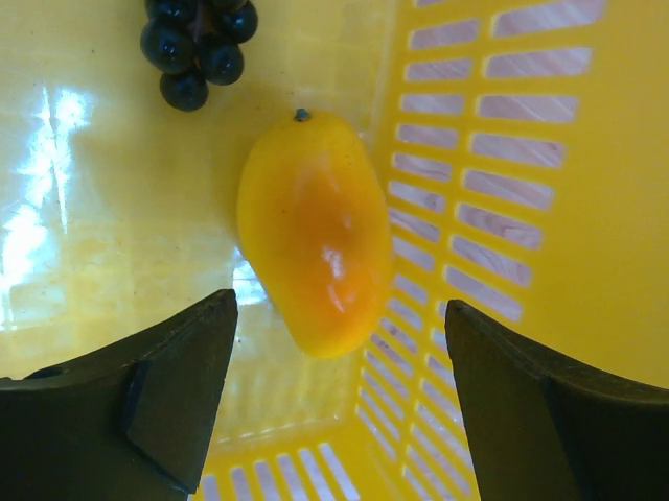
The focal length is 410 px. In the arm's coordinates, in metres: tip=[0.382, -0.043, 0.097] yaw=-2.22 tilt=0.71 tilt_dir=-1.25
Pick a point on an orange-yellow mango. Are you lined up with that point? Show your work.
Orange-yellow mango: pixel (308, 235)
Where the gripper would land if it went straight down: (310, 278)
Offset right in the picture: about 0.000 m
Offset up in the picture: about 0.019 m
Picture right, in the arm's axes = (cos(yaw), sin(yaw)) = (cos(-2.22), sin(-2.22)) = (-0.605, -0.797)
Picture up, in the arm's axes = (-sin(yaw), cos(yaw)) = (0.797, -0.605)
Move = offset right * picture right + offset up * picture up = 0.000 * (-0.605, -0.797) + 0.019 * (0.797, -0.605) = (0.015, -0.011) m
Target = tip + move = (0.382, -0.043) + (0.015, -0.011) = (0.397, -0.054) m
Distance to move = sqrt(0.015^2 + (-0.011)^2) = 0.019 m
Lined up (within 0.02 m)? 0.019 < 0.02, so yes
